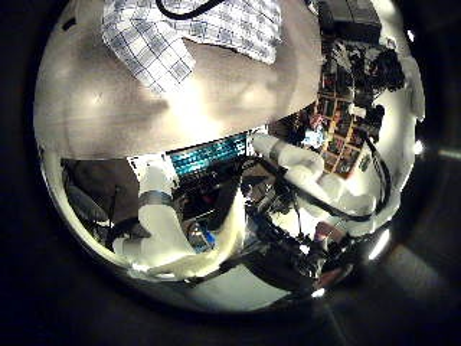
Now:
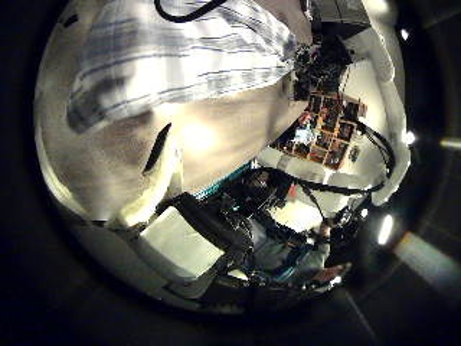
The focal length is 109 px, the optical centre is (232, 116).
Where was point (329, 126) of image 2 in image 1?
[341, 131]
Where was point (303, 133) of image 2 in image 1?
[313, 135]
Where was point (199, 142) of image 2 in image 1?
[179, 97]
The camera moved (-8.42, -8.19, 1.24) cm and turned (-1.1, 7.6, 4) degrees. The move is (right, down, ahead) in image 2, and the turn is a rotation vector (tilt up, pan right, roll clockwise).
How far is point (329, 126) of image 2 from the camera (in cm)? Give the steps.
Match in image 1: (341, 131)
Lens distortion: too large to triangulate
Depth by eye ≈ 178.1 cm
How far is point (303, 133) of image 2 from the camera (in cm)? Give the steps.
Match in image 1: (313, 135)
Lens distortion: too large to triangulate
Depth by eye ≈ 142.7 cm
